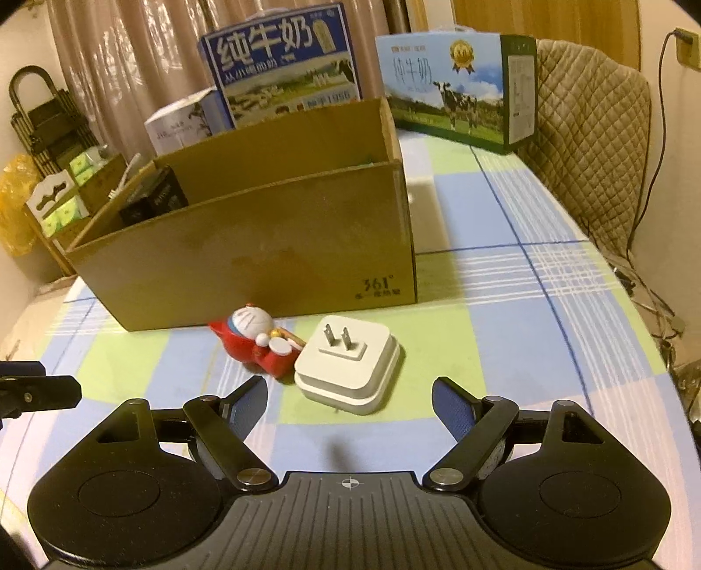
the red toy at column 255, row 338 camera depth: 23.5 cm
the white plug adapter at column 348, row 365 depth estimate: 21.1 cm
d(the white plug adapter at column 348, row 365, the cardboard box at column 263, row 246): 10.5 cm
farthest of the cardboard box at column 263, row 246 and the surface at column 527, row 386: the cardboard box at column 263, row 246
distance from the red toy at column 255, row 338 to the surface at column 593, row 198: 80.9 cm
